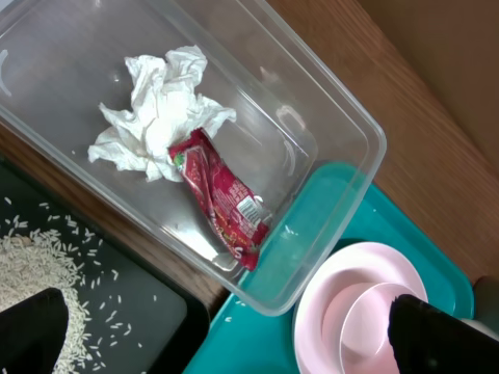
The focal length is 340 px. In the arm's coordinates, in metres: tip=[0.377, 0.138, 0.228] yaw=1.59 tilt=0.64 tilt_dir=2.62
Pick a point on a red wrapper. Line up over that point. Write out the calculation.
Red wrapper: at (234, 211)
Where the gripper would land: (137, 243)
Error right in the picture ≈ 0.086 m
Error up in the picture ≈ 0.030 m
Picture right, in the arm's axes = (cos(yaw), sin(yaw)) = (cos(1.59), sin(1.59)) = (-0.019, 1.000)
Picture up, in the arm's axes = (-sin(yaw), cos(yaw)) = (-1.000, -0.019)
Move = error right * picture right + error up * picture up = 0.086 * (-0.019, 1.000) + 0.030 * (-1.000, -0.019) = (-0.032, 0.085) m
Goal = tip + move = (0.377, 0.138) + (-0.032, 0.085) = (0.345, 0.223) m
Length of the move = sqrt((-0.032)^2 + 0.085^2) = 0.091 m
Lined up already (within 0.02 m)? 0.091 >= 0.02, so no
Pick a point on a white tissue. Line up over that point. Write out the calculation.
White tissue: at (172, 112)
Where the gripper would land: (137, 243)
Error right in the picture ≈ 0.017 m
Error up in the picture ≈ 0.110 m
Picture right, in the arm's axes = (cos(yaw), sin(yaw)) = (cos(1.59), sin(1.59)) = (-0.019, 1.000)
Picture up, in the arm's axes = (-sin(yaw), cos(yaw)) = (-1.000, -0.019)
Move = error right * picture right + error up * picture up = 0.017 * (-0.019, 1.000) + 0.110 * (-1.000, -0.019) = (-0.110, 0.015) m
Goal = tip + move = (0.377, 0.138) + (-0.110, 0.015) = (0.267, 0.153) m
Length of the move = sqrt((-0.110)^2 + 0.015^2) = 0.111 m
Lined up already (within 0.02 m)? 0.111 >= 0.02, so no
